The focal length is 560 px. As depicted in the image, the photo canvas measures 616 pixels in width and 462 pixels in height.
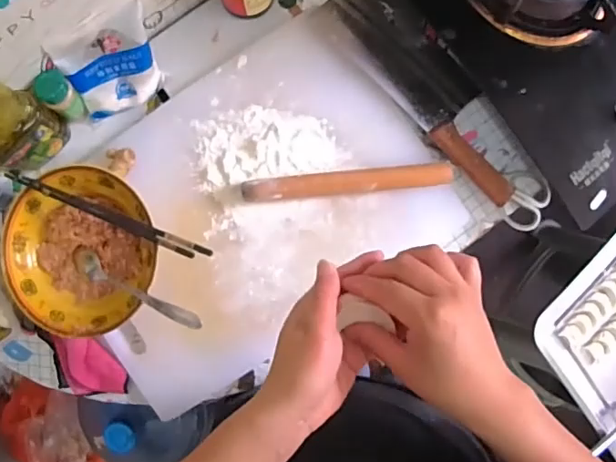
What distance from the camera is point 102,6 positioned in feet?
1.704

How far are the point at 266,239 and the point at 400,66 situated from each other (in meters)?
0.260

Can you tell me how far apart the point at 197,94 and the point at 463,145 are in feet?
1.034

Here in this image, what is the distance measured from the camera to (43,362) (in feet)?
2.151

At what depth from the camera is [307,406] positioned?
1.172 feet

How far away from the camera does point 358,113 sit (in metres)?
0.645

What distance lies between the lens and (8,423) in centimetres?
102.1

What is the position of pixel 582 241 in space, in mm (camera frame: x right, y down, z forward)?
(585, 20, 1098)

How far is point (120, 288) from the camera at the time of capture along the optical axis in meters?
0.606

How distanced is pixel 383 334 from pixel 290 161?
304 mm

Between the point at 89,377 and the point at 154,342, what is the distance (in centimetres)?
9.3

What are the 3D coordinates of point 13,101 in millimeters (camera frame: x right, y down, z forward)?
(-294, -132, 500)

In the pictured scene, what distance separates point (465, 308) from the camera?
359mm

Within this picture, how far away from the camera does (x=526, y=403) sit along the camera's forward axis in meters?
0.347

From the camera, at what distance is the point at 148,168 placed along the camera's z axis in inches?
25.54

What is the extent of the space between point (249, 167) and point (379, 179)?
0.147 metres

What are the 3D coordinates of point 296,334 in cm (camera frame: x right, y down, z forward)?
(-0.7, 6.7, 36.2)
